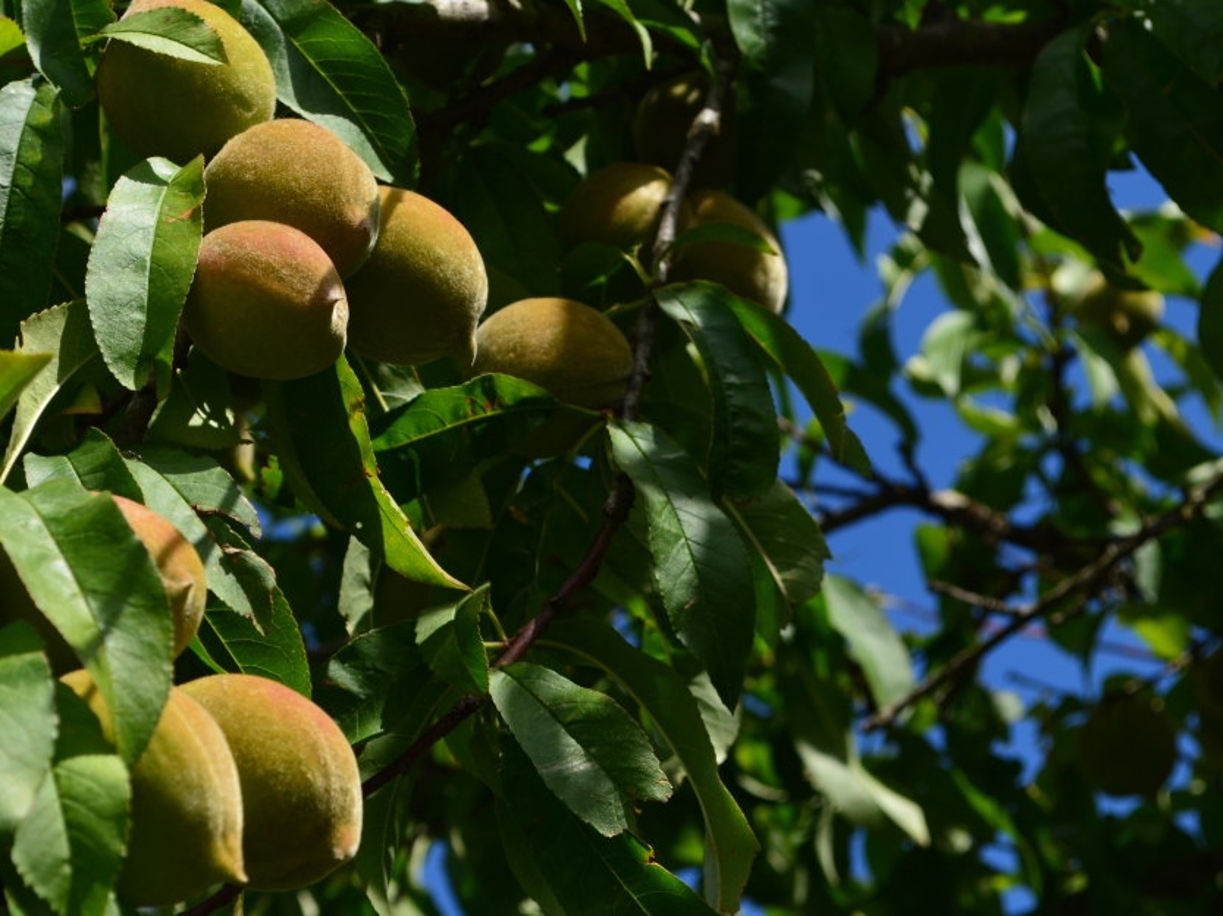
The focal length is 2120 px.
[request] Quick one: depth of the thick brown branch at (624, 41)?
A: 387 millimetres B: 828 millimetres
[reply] B: 828 millimetres
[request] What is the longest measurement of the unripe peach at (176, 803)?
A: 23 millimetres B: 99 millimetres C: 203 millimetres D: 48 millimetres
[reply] D: 48 millimetres
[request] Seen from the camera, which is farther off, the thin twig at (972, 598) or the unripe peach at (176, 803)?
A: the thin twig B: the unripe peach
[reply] A: the thin twig
